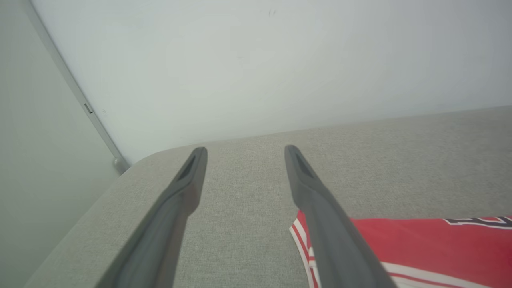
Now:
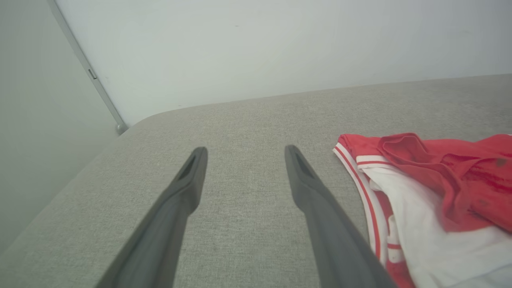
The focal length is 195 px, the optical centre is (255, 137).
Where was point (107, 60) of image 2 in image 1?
[104, 94]
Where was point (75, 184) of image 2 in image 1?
[61, 256]
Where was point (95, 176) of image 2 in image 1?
[84, 247]
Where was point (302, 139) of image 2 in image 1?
hidden
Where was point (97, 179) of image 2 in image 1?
[85, 254]
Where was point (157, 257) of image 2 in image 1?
on the gripper
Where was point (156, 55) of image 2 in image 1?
[155, 89]
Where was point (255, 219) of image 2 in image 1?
out of view
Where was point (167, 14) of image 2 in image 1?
[166, 48]
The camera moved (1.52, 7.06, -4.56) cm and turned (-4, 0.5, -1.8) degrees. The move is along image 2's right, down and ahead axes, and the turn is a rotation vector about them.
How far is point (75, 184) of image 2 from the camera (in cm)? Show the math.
Same point in image 1: (61, 256)
Lens distortion: too large to triangulate
Depth ≈ 32.7 cm
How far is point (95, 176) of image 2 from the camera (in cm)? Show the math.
Same point in image 1: (84, 247)
Lens distortion: too large to triangulate
Depth ≈ 33.1 cm
